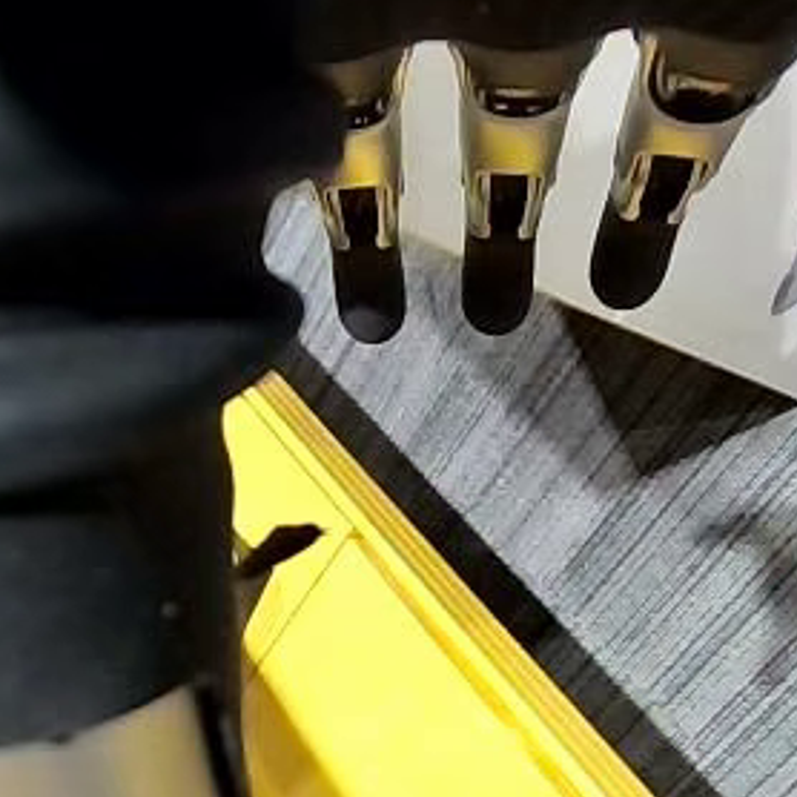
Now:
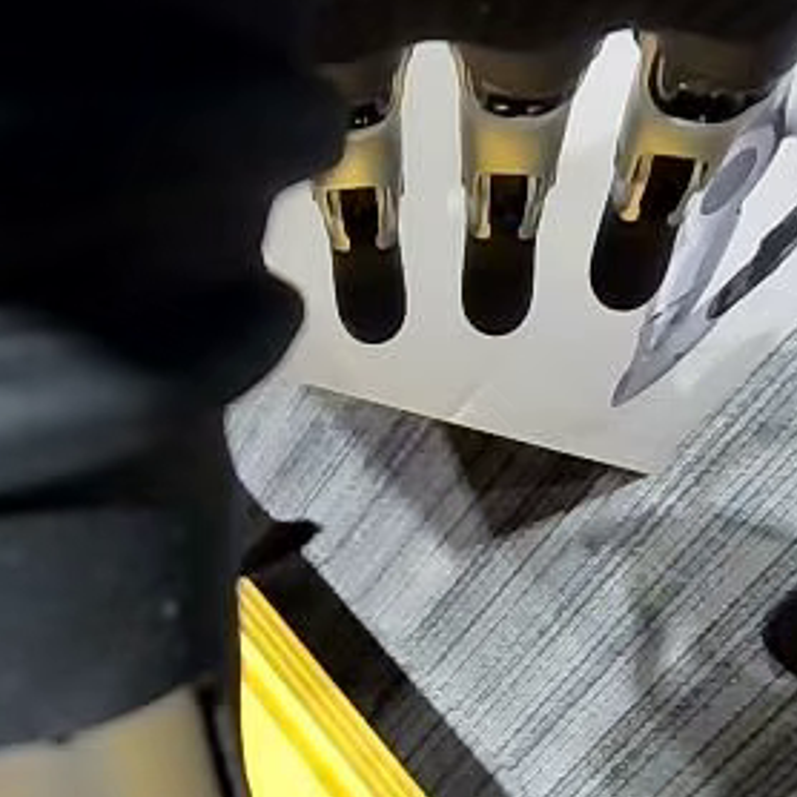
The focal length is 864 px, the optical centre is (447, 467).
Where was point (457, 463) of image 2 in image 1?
[600, 403]
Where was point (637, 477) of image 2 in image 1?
[793, 405]
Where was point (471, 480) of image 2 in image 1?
[615, 419]
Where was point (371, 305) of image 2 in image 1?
on the gripper
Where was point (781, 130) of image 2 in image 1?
out of view
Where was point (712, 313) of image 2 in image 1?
out of view
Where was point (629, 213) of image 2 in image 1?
on the gripper
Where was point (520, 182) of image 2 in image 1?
on the gripper
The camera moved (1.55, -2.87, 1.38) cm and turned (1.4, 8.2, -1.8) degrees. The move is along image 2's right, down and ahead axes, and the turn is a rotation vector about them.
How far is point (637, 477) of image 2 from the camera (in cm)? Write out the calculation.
Same point in image 1: (793, 405)
Lens distortion: small
Without the rotation = (793, 405) rotated by (-1.4, -8.2, 1.8) degrees = (657, 437)
Shift in y = 437 − 477 = -40 px
Pixels from centre = 437 − 467 = -30 px
Depth = (focal length × move down − pixels from centre × move ahead) ÷ shift = (864 × (-2.87) − (-30) × 1.38) ÷ (-40) = (-2479.68 − (-41.4)) ÷ (-40) = -2438.28 ÷ (-40) = 61.0 cm
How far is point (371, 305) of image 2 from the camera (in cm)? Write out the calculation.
Same point in image 1: it moves with the camera, so can't triangulate
Estimated depth ≈ 16.2 cm
